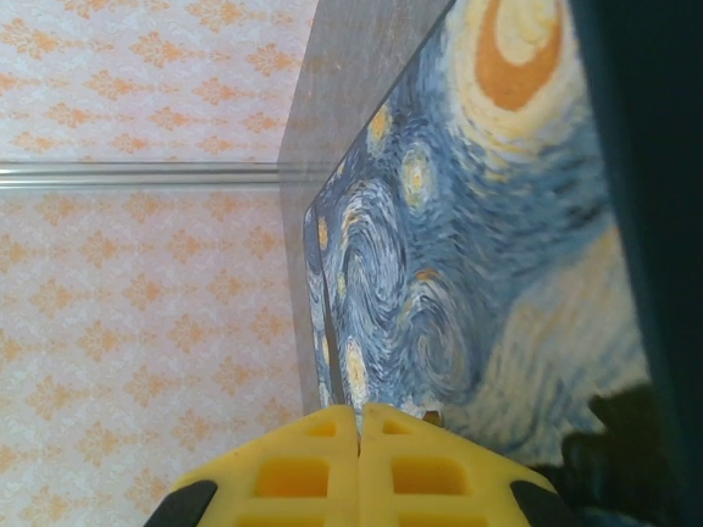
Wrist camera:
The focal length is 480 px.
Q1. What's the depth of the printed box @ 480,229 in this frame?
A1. 80 millimeters

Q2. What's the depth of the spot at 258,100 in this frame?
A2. 637 millimeters

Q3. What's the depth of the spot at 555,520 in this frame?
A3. 56 millimeters

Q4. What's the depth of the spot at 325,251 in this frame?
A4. 169 millimeters

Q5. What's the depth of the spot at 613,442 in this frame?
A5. 59 millimeters

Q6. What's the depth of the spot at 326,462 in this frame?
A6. 72 millimeters

